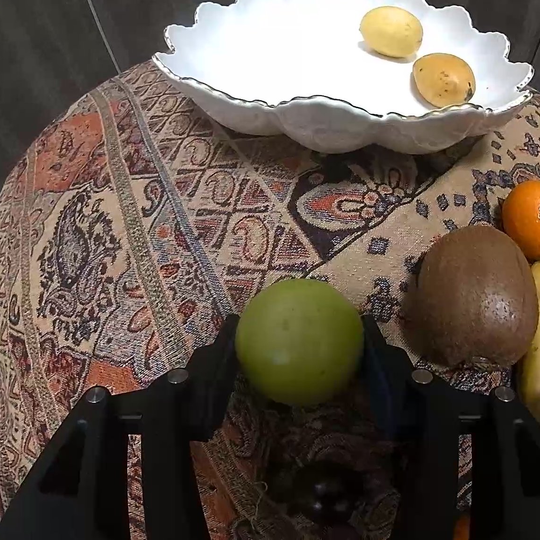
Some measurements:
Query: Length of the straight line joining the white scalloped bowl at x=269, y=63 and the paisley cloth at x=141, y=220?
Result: roughly 0.178 meters
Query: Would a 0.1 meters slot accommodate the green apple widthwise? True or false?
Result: true
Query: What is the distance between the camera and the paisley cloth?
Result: The paisley cloth sits about 0.158 meters away.
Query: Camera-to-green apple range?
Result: Maybe 0.088 meters.
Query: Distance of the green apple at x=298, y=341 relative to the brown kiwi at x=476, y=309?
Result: Estimated: 0.062 meters.
